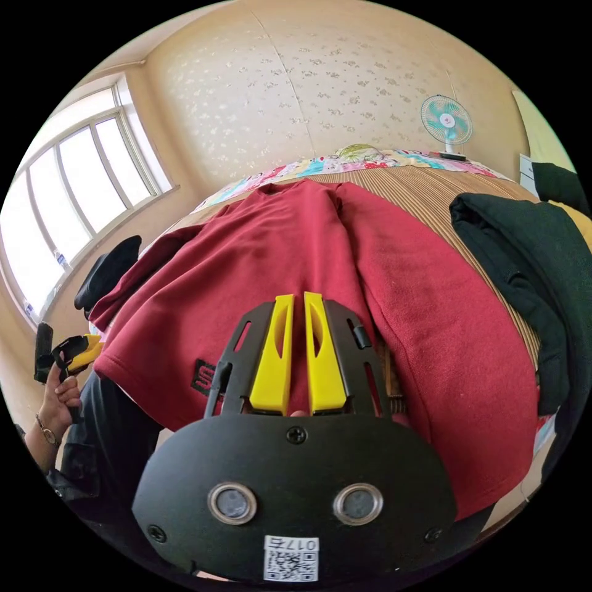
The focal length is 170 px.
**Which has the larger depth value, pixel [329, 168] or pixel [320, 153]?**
pixel [320, 153]

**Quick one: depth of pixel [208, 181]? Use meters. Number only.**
1.56

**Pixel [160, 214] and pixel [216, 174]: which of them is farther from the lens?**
pixel [216, 174]

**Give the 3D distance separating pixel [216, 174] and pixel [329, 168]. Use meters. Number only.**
1.39

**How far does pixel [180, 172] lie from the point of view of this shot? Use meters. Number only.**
1.37

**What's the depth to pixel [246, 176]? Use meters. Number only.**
1.49

